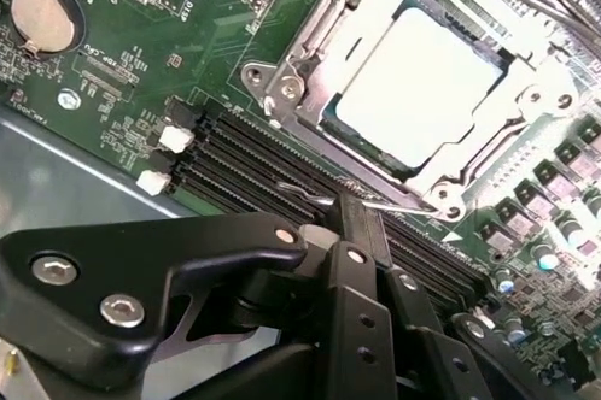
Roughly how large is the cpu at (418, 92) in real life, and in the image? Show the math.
Actual size ~ 4.3 cm
Edges: (378, 148), (458, 38)
Apparent size = sqrt((458 - 378)**2 + (148 - 38)**2) = 136 px
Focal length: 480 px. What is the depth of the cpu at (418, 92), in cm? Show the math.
Depth = focal length * actual size / apparent size = 480 * 4.3 / 136 = 15.2 cm
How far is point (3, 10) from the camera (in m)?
0.16
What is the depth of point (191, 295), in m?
0.09
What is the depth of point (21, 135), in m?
0.18
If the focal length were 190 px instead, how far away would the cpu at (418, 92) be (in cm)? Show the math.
Depth = focal length * actual size / apparent size = 190 * 4.3 / 136 = 6.0 cm
